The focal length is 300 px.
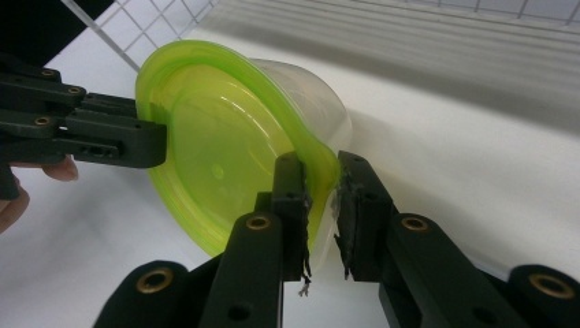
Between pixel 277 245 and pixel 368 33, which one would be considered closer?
pixel 277 245

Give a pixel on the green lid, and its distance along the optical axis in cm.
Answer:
[218, 157], 13.2 cm

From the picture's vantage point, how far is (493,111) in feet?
0.555

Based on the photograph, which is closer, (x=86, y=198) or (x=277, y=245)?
(x=277, y=245)

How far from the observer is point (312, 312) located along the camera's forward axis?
0.162m

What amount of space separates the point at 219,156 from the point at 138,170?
0.155 meters

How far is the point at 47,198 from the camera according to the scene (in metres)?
0.270

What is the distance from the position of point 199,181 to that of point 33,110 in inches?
3.69

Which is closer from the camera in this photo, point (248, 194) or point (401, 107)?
point (248, 194)

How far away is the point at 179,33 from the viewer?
0.302 meters

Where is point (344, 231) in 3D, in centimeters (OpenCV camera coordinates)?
(1.6, 2.0, 8.6)

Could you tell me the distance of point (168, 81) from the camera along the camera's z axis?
0.426 feet

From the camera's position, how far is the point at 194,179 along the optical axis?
150 millimetres

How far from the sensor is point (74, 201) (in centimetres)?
25.9

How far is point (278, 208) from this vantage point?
0.246ft

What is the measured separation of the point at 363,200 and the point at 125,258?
0.205m

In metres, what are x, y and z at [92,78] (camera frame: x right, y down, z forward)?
(-0.230, -0.100, 0.345)

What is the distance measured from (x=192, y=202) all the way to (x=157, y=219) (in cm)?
7.9
